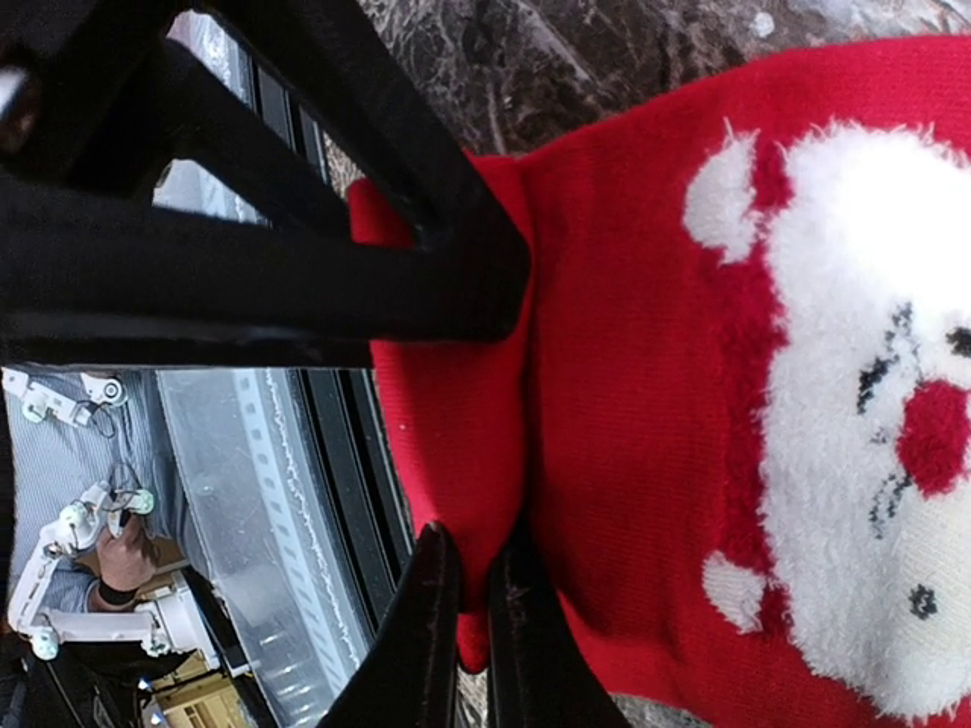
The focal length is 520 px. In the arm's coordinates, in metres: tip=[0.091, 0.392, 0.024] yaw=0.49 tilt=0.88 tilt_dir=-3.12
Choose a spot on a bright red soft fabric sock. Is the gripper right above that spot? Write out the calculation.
Bright red soft fabric sock: at (719, 405)
Going straight down, the gripper lands at: (476, 550)
Offset right in the image ≈ 0.032 m
Offset up in the image ≈ 0.030 m
Image right, in the arm's axes = (cos(yaw), sin(yaw)) = (cos(0.49), sin(0.49)) = (0.882, 0.471)
Image up, in the arm's axes = (-sin(yaw), cos(yaw)) = (-0.471, 0.882)
Move = offset right × image right + offset up × image up = 0.032 × (0.882, 0.471) + 0.030 × (-0.471, 0.882) = (0.014, 0.042) m
New position = tip + move = (0.091, 0.392) + (0.014, 0.042) = (0.105, 0.434) m
Length of the move = √(0.014² + 0.042²) = 0.044 m
Lined up (within 0.02 m)? 0.044 ≥ 0.02, so no
